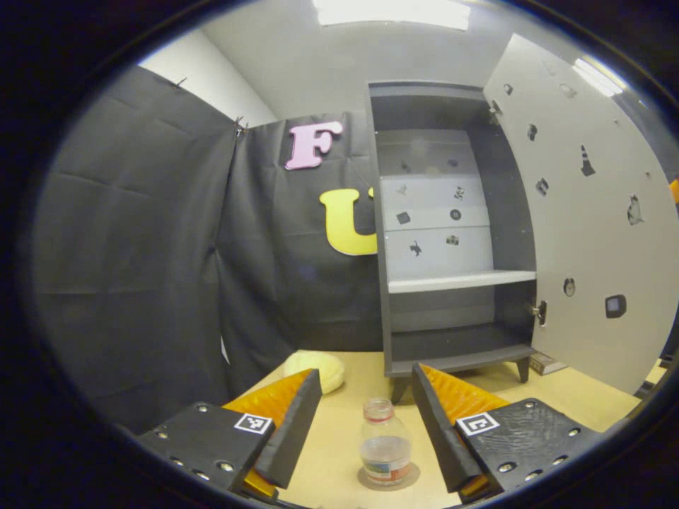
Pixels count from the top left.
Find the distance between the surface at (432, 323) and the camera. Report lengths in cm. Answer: 65.2 cm
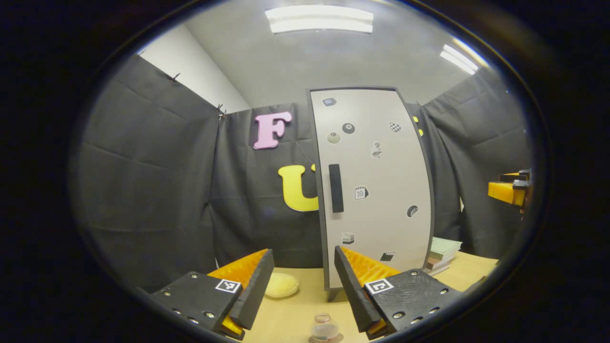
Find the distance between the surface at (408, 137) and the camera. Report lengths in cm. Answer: 41.8 cm
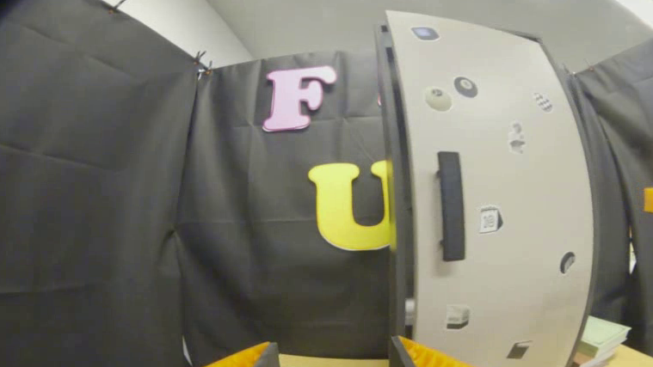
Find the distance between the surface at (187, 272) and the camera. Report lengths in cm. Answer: 85.9 cm
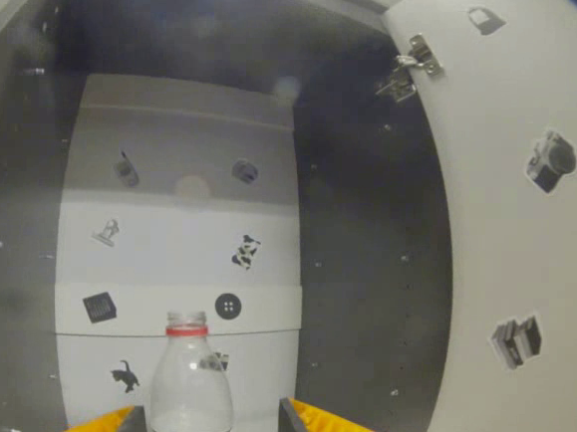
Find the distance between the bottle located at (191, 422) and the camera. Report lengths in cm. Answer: 16.5 cm
